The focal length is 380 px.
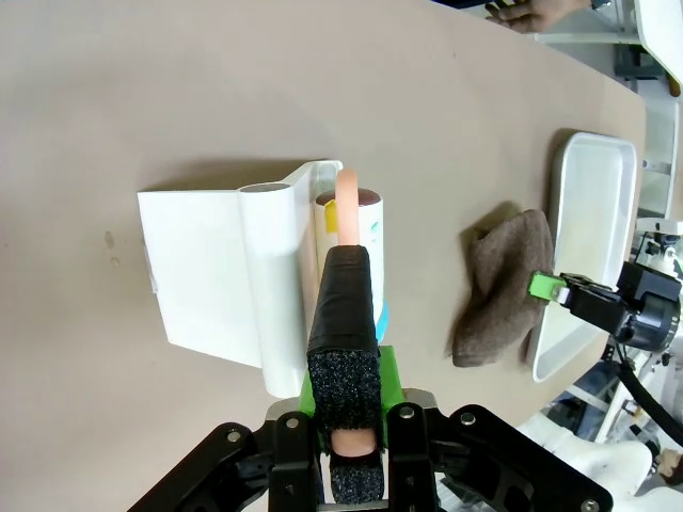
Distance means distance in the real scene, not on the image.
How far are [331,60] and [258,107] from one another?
6.3cm

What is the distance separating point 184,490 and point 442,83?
0.328 m

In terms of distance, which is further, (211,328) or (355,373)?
(211,328)

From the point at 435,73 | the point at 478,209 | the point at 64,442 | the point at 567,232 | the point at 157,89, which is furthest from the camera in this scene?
the point at 567,232

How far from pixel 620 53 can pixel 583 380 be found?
2807 mm

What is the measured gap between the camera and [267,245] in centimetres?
16.1

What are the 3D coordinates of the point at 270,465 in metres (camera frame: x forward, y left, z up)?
(0.102, 0.023, -0.056)

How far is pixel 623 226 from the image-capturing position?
0.597 meters

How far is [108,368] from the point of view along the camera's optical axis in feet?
0.729

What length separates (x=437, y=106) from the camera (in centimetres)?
29.9

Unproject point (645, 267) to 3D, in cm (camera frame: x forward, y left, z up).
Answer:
(30.6, -29.5, 0.9)

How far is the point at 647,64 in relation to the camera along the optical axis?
227.7cm

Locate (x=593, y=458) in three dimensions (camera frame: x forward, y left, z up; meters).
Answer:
(0.660, -0.536, -0.400)

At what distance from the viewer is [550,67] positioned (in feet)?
1.208

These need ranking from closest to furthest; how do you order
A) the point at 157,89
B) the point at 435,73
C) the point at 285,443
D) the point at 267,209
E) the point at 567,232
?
1. the point at 285,443
2. the point at 267,209
3. the point at 157,89
4. the point at 435,73
5. the point at 567,232

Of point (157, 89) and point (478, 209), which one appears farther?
point (478, 209)

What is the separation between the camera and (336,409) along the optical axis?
0.358ft

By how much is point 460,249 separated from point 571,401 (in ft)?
7.972

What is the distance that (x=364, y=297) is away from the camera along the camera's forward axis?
0.132m

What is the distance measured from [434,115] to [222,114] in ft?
0.579

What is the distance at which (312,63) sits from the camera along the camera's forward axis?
0.233 metres

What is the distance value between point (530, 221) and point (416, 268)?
0.126 metres
